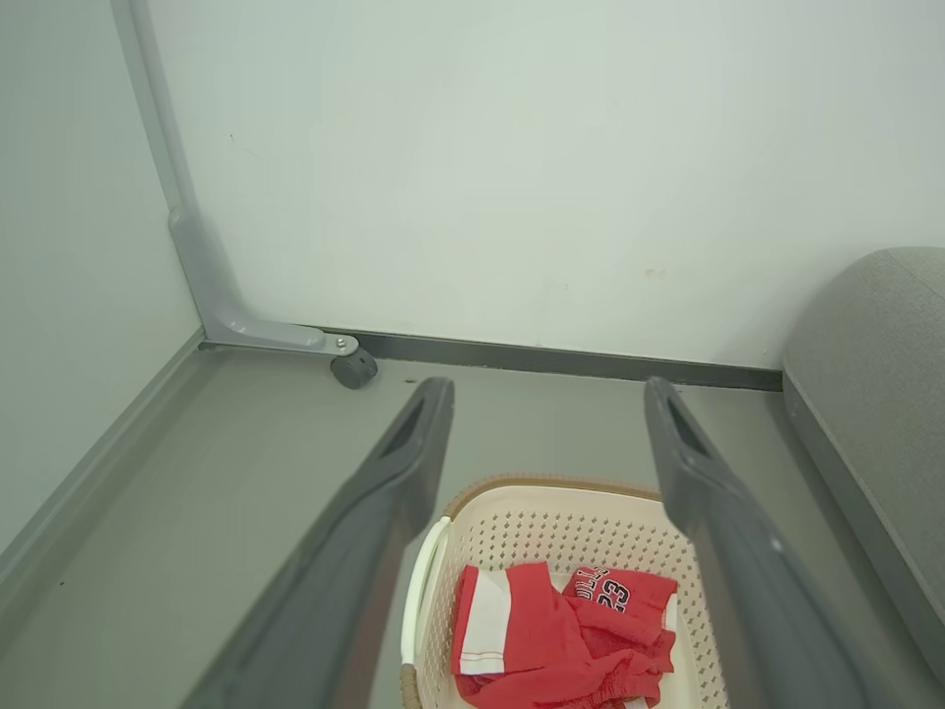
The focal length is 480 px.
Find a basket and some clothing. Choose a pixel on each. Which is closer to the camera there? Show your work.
Basket: at (570, 523), depth ≈ 47.6 cm
Clothing: at (535, 661), depth ≈ 42.0 cm
Comparison: 42.0 < 47.6
Closer: clothing
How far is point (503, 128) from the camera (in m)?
0.55
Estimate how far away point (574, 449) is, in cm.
67.0
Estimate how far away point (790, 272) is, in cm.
68.5
